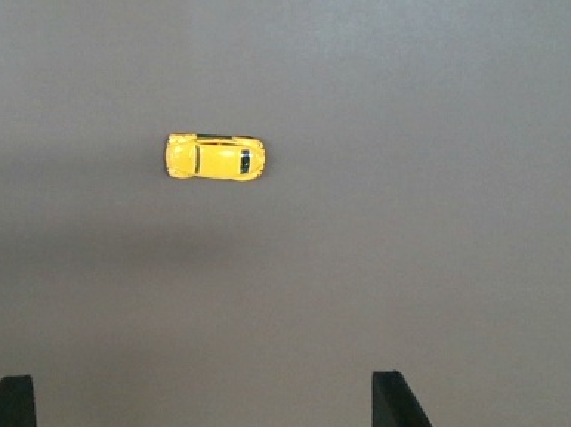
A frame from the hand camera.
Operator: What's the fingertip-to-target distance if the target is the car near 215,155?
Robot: Distance is 43.6 cm.
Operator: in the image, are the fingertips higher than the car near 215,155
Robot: No.
